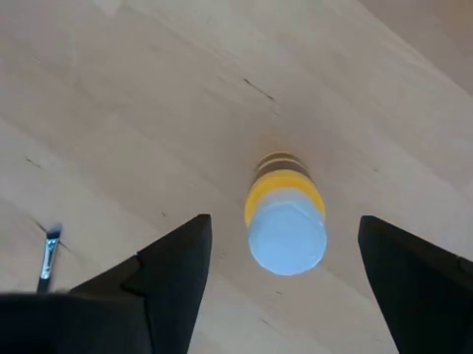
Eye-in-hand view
Suppose the frame gets spun around a half turn. Would the thin brush at (48, 255) then be to the left or right of the white cap at (285, 221)?
[A] left
[B] right
Answer: B
Turning the picture a quarter turn clockwise, is the white cap at (285, 221) then above or below the thin brush at (48, 255)?
[A] above
[B] below
Answer: B
